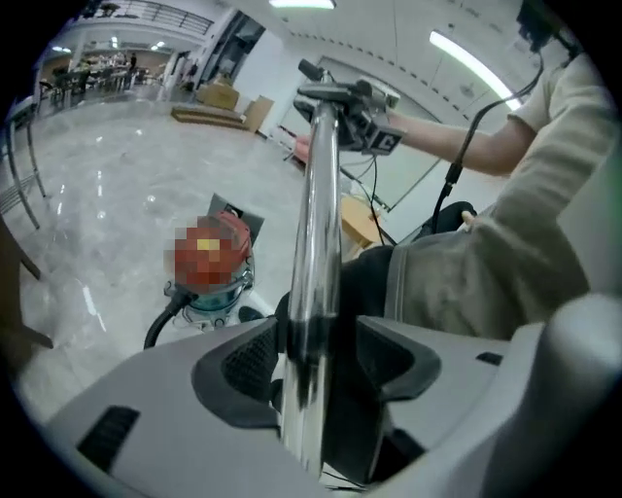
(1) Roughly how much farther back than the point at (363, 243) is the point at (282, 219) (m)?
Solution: 0.28
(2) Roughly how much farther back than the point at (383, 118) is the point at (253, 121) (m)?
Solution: 2.83
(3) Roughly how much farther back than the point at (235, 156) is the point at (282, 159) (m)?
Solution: 0.92
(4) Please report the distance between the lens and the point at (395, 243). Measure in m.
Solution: 2.96
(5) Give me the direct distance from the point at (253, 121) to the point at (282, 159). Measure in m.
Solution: 1.95
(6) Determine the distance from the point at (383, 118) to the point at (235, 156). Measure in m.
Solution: 2.18
